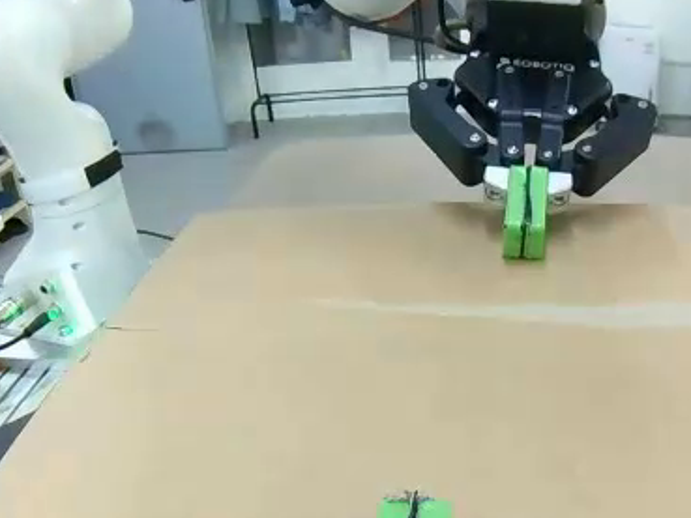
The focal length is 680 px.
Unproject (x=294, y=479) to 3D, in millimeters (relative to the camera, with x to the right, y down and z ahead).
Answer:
(-15, 62, 184)

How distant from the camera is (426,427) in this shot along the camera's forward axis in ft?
0.646

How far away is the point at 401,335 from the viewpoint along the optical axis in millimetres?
243

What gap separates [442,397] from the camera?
20.9 centimetres

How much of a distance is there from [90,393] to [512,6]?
258mm

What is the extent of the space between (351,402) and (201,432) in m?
0.049

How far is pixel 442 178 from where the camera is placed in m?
0.674

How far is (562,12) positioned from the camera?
30.9cm

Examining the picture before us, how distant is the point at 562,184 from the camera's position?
28.9cm

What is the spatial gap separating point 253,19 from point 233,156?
83.2 centimetres

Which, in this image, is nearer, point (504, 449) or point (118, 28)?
point (504, 449)

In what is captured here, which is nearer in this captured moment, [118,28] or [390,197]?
[390,197]

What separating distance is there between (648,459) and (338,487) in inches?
3.48

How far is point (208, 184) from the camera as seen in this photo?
134.53 inches

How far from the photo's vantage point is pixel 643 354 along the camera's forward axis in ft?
0.709

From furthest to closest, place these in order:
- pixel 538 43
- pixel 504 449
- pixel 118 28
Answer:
pixel 118 28 > pixel 538 43 > pixel 504 449

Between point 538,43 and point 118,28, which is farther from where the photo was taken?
point 118,28

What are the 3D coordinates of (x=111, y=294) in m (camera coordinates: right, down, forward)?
(-0.264, 0.035, 0.737)

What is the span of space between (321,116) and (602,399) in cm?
416.8

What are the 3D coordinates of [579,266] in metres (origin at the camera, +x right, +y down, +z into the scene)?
(0.098, 0.002, 0.274)

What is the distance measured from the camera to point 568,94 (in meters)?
0.319

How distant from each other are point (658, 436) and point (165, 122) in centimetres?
401.3

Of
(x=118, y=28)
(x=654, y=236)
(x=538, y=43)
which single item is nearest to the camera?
(x=654, y=236)
